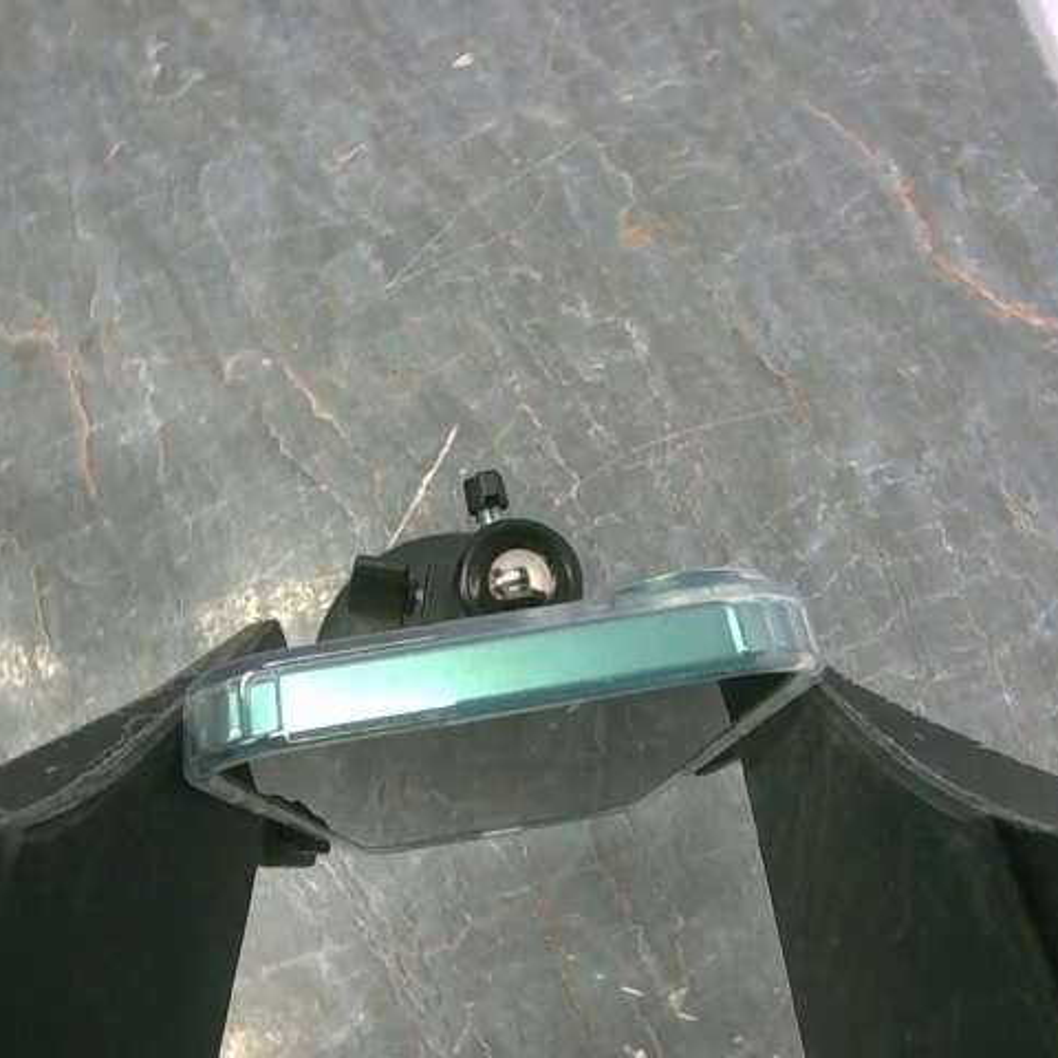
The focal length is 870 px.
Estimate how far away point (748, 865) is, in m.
0.335
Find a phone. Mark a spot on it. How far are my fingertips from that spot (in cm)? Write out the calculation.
Where the fingertips would meet: at (511, 651), depth ~ 14.9 cm
Phone: at (642, 717), depth ~ 11.6 cm
Forward = object depth - fingertip depth = 11.6 - 14.9 = -3.3 cm
Right of the fingertips ~ 1.8 cm
Down from the fingertips ~ 0.4 cm
Distance = sqrt(forward**2 + right**2 + down**2) = sqrt((-3.3)**2 + 1.8**2 + 0.4**2) = 3.8 cm
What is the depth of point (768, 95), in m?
0.449
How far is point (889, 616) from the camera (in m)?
0.372
